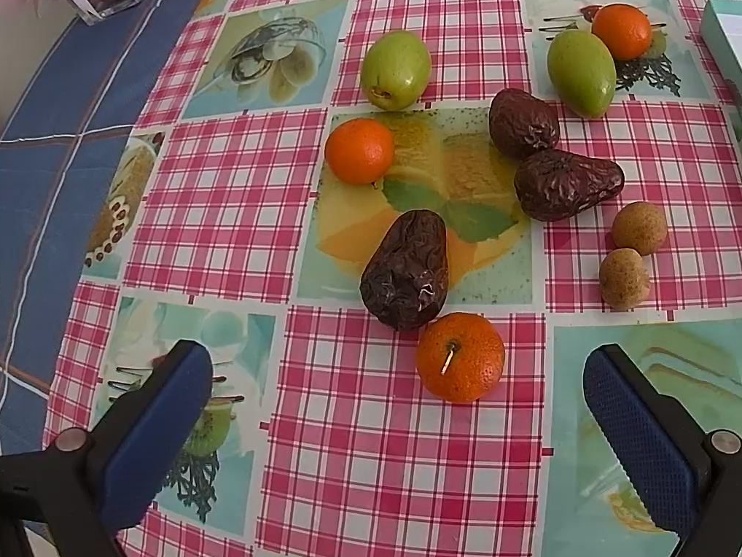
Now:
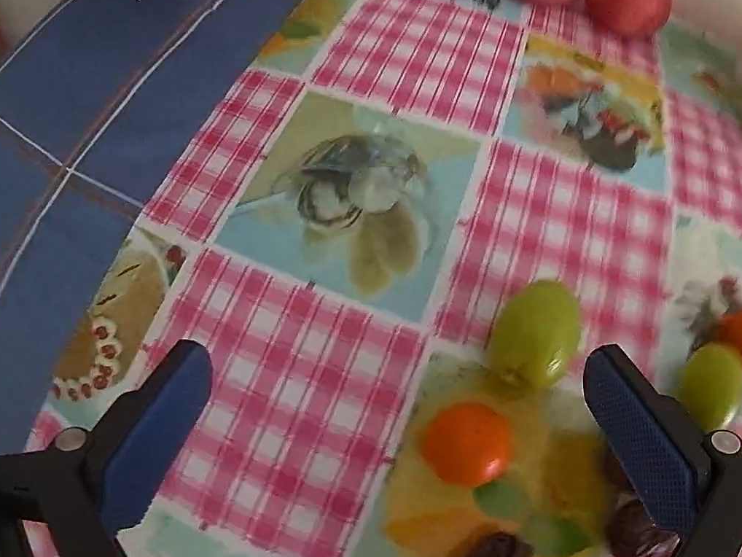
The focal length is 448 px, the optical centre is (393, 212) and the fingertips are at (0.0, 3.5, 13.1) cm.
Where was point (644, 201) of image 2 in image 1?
out of view
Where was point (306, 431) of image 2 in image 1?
[253, 196]
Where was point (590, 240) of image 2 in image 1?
[445, 16]
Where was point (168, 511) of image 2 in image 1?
[165, 301]
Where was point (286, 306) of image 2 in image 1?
[231, 130]
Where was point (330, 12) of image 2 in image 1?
out of view
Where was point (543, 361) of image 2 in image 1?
[390, 71]
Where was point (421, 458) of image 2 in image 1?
[338, 185]
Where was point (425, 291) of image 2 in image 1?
[322, 85]
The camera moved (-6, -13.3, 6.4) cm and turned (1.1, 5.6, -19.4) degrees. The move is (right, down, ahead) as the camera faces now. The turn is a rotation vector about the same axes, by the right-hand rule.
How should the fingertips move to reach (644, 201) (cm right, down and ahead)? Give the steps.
Match in image 1: out of view, so can't triangulate
Depth ≈ 24.6 cm
Right of the camera ≈ 15.5 cm
Down from the camera ≈ -0.7 cm
Offset = (right, down, depth) − fingertips = (15.5, -0.7, 24.6) − (0.0, 3.5, 13.1) = (15.5, -4.2, 11.5) cm
Would closing now pinch that exact spot? no
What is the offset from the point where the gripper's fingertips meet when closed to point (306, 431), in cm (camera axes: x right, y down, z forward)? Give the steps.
Match in image 1: (253, 196)
Lens distortion: too large to triangulate
Depth ≈ 18.0 cm
Right of the camera ≈ -3.9 cm
Down from the camera ≈ 9.7 cm
Offset = (right, down, depth) − fingertips = (-3.9, 9.7, 18.0) − (0.0, 3.5, 13.1) = (-3.9, 6.2, 4.9) cm
Would closing now pinch that exact spot? no
